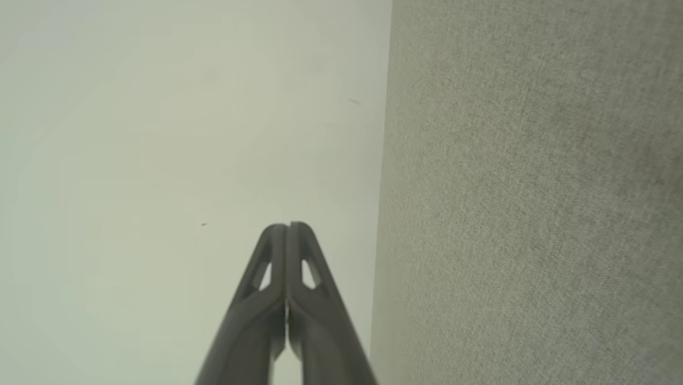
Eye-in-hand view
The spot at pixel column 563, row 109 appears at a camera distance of 6.8 inches.
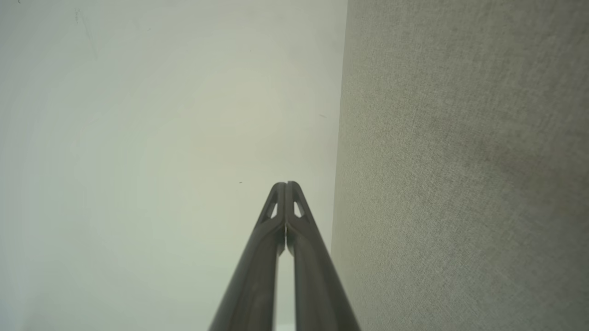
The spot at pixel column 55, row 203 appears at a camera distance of 20.4 inches.
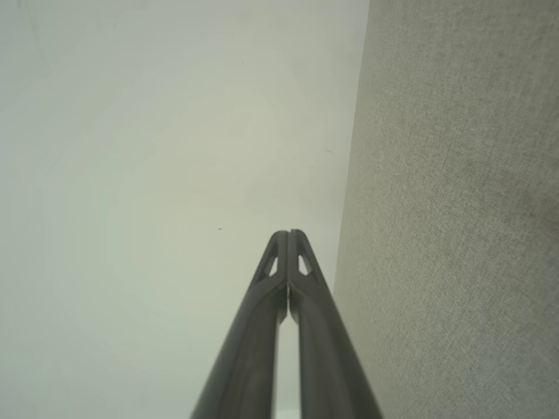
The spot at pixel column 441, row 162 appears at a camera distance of 7.5 inches.
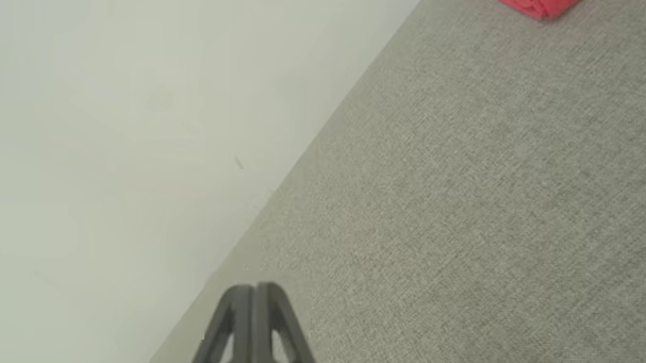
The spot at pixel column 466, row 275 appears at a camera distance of 8.9 inches.
